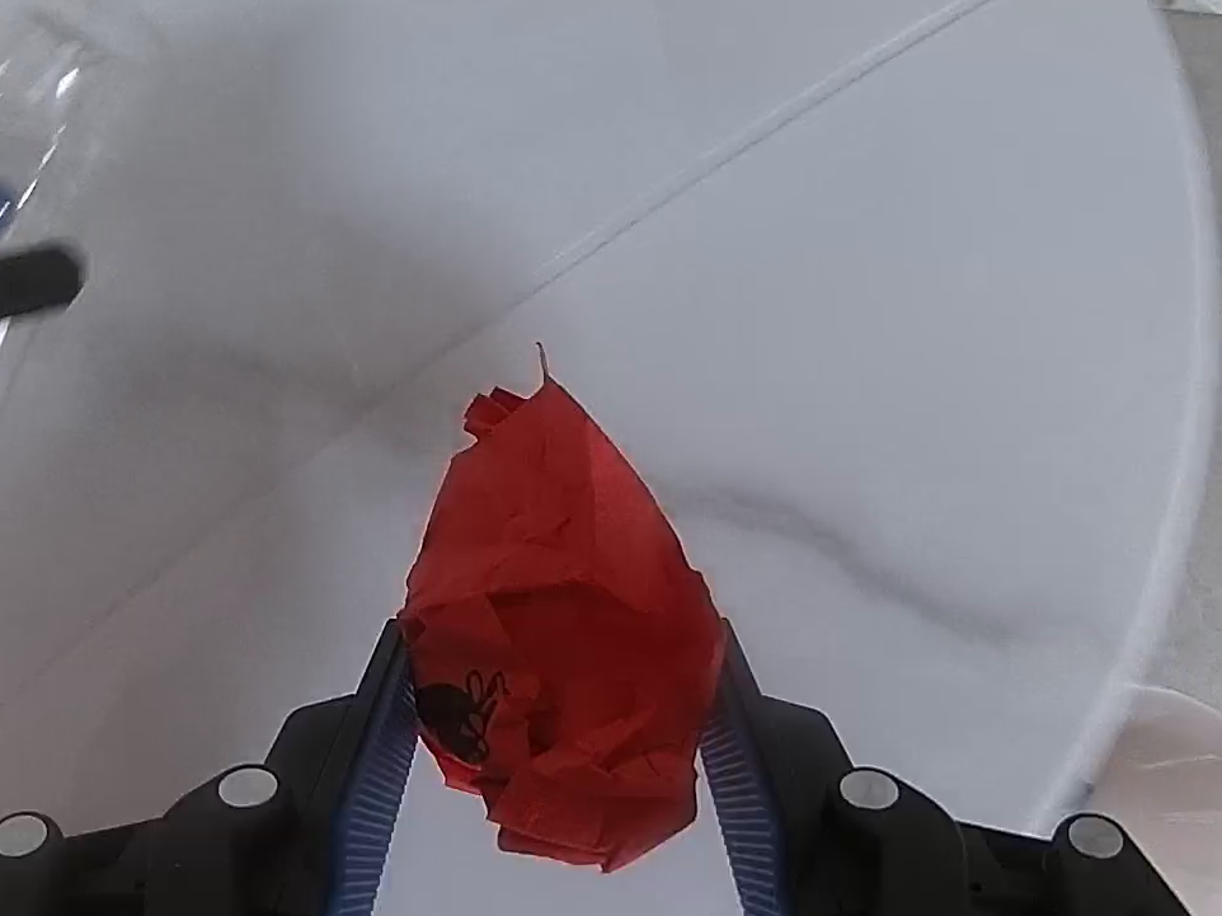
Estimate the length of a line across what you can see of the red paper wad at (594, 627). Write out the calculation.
Real size ≈ 4.4 cm
Edge pixels: (408, 596), (722, 649)
Size in pixels = √((722 − 408)² + (649 − 596)²) = 318 px
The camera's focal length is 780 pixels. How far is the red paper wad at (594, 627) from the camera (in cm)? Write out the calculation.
Depth = focal length × real size ÷ size in pixels = 780 × 4.4 ÷ 318 = 10.8 cm
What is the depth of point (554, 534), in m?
0.103
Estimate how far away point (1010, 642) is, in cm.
16.0
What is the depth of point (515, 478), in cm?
11.1
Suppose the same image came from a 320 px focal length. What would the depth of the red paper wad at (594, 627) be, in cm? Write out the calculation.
Depth = focal length × real size ÷ size in pixels = 320 × 4.4 ÷ 318 = 4.4 cm
